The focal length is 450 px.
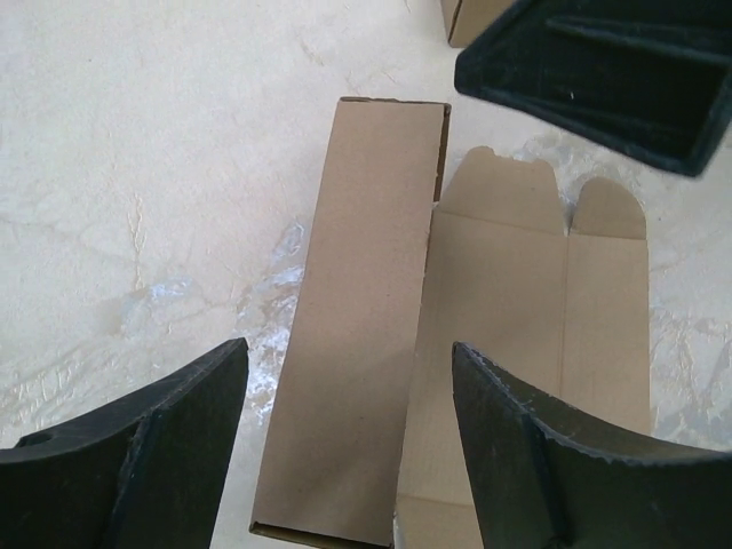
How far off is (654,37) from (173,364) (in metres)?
0.256

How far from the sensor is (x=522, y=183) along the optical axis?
0.301 metres

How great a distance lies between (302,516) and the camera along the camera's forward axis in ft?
0.507

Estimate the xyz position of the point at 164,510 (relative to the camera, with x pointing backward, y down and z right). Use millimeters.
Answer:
(-87, 46, -41)

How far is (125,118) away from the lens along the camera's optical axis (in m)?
0.292

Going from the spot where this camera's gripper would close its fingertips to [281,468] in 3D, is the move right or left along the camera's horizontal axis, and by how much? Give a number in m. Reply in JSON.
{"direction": "left", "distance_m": 0.025}

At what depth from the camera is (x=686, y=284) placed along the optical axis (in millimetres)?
290

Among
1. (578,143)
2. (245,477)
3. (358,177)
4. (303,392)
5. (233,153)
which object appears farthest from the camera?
(578,143)

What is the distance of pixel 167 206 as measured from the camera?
27.8 cm

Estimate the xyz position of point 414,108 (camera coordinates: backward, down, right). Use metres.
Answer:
(-0.196, -0.075, 0.018)

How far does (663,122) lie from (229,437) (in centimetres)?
13.9

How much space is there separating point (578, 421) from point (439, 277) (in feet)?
0.650

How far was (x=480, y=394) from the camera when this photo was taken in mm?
112

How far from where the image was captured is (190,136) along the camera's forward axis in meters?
0.292

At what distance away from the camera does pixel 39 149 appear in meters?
0.281

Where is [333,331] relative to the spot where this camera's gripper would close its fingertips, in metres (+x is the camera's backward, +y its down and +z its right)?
(-0.024, -0.004, -0.007)

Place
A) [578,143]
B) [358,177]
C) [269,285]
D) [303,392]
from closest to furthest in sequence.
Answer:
[303,392]
[358,177]
[269,285]
[578,143]

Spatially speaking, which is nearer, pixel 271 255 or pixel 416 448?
pixel 416 448

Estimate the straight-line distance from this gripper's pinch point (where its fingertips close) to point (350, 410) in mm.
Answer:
29

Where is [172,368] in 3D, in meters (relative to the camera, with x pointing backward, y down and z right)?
(-0.252, 0.051, -0.114)

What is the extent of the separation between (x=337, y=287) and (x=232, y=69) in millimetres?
216

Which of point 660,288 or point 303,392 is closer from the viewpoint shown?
point 303,392

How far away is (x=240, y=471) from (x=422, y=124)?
20.1cm

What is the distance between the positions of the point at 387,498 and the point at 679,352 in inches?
8.89

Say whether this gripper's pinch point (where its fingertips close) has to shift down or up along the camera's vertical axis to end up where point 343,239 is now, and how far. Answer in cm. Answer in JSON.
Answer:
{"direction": "up", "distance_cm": 4.0}

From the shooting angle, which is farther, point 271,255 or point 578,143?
point 578,143

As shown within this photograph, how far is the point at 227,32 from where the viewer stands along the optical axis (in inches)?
12.44
